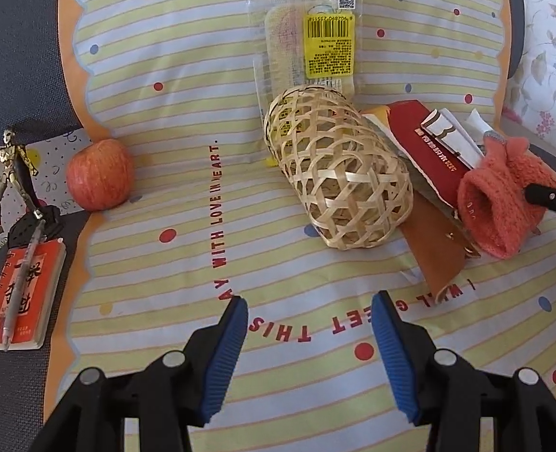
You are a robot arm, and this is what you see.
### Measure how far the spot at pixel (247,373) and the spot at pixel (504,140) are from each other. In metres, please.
0.326 m

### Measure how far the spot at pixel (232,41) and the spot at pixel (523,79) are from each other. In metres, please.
0.682 m

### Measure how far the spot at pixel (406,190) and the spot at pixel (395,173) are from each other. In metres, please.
0.015 m

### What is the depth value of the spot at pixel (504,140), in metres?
0.241 m

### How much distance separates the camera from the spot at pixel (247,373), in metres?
0.141 m

